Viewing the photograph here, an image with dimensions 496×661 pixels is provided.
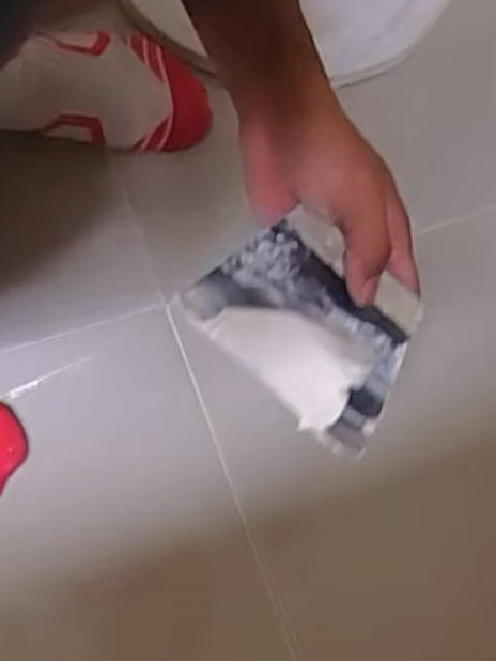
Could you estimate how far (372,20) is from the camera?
2.292 feet

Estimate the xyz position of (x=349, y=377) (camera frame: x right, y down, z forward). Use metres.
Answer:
(0.046, 0.021, 0.365)

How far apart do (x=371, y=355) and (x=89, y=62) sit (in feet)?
1.14

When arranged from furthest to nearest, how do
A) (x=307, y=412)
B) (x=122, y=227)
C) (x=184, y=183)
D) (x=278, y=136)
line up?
(x=184, y=183) → (x=122, y=227) → (x=278, y=136) → (x=307, y=412)

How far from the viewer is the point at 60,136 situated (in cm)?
61.2

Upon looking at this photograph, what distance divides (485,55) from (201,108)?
0.34 meters

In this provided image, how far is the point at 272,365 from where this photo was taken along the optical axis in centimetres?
36.6

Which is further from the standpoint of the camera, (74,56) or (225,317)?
(74,56)

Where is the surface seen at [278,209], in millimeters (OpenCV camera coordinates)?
(16, -61, 414)

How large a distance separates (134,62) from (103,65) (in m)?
0.02

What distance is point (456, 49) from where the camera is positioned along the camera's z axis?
831 mm

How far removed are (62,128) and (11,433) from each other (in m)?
0.23

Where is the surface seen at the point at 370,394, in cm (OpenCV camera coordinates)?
(5.8, 3.0, 38.0)

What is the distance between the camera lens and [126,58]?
0.62m

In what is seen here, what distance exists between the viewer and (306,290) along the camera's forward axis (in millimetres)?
395

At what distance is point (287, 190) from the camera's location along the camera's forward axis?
40.8 centimetres

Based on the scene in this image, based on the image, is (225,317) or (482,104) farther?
(482,104)

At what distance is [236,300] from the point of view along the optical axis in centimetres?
37.8

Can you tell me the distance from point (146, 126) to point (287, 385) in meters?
0.32

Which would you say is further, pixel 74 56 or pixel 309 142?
pixel 74 56

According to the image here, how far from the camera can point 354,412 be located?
1.219 ft

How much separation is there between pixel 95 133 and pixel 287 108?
24.7 centimetres

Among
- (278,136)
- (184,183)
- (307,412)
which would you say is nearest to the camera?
(307,412)
